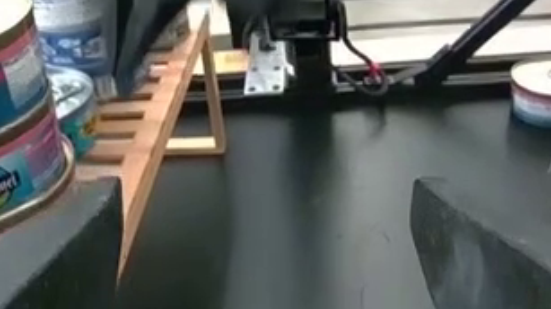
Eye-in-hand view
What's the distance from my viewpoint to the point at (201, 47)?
around 53.0 centimetres
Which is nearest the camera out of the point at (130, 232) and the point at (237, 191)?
the point at (130, 232)
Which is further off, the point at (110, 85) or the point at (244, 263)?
the point at (244, 263)
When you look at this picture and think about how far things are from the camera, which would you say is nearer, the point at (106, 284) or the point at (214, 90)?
the point at (106, 284)
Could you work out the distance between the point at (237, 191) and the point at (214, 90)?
around 11.0 centimetres
